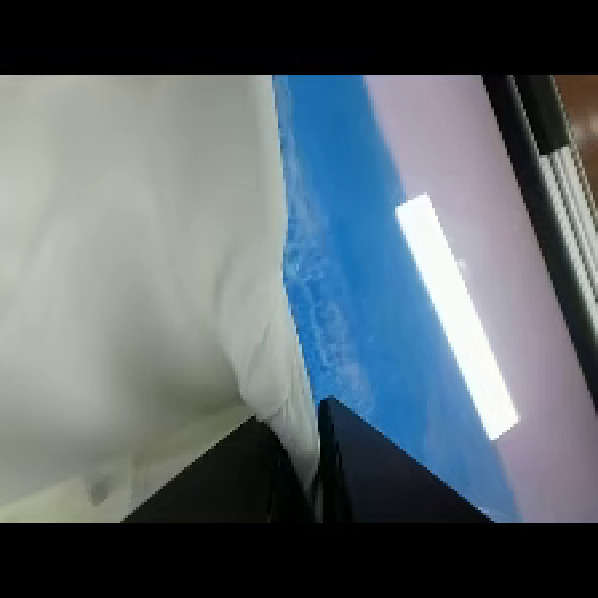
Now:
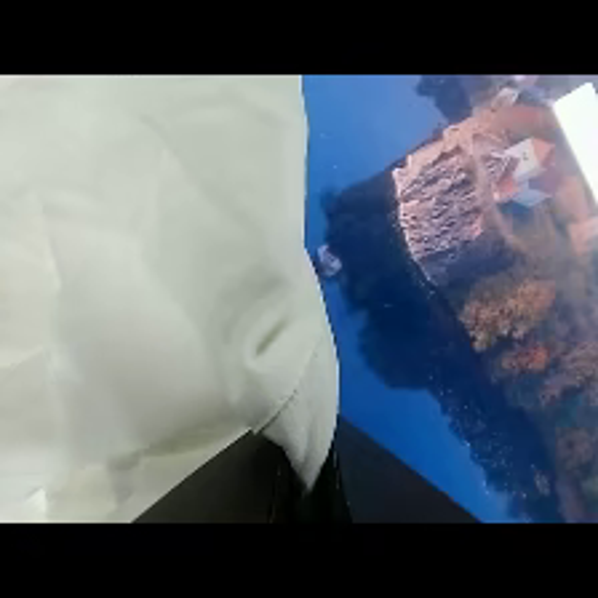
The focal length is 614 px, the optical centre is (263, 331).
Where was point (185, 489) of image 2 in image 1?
on the gripper
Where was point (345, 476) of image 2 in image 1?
on the gripper
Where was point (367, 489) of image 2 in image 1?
on the gripper
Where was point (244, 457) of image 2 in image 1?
on the gripper
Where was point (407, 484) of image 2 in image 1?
on the gripper
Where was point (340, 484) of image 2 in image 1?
on the gripper
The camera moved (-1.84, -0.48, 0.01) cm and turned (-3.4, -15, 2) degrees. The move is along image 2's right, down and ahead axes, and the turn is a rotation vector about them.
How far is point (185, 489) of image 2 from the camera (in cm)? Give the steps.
In image 1: it moves with the camera, so can't triangulate
Depth ≈ 11.5 cm
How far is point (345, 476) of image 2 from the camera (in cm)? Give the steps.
In image 1: it moves with the camera, so can't triangulate
Depth ≈ 12.6 cm
